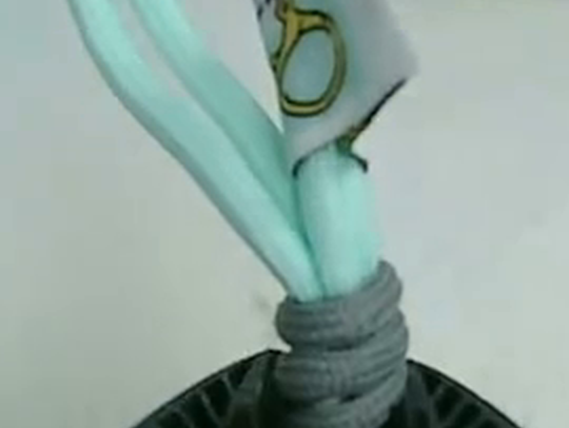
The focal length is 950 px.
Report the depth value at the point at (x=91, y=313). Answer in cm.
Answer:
39.9 cm
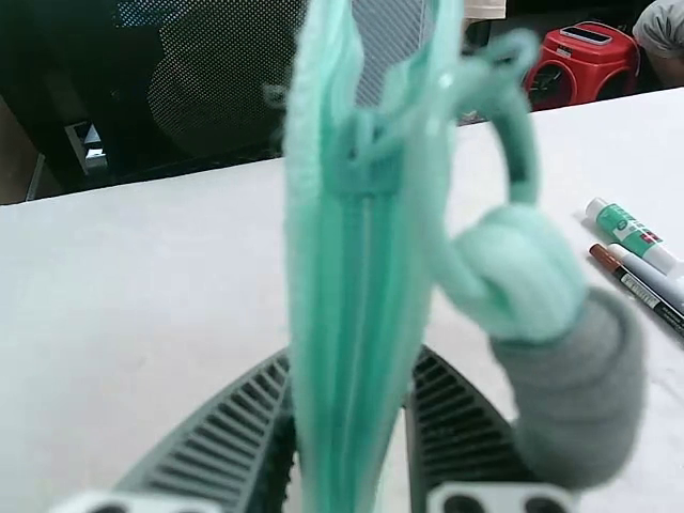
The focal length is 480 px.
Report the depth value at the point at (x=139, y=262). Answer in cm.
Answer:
35.0 cm
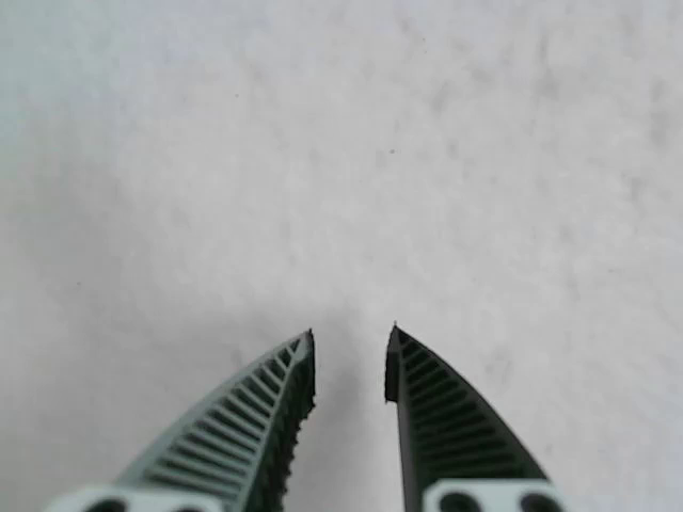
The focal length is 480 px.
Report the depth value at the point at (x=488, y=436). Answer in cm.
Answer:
9.2 cm
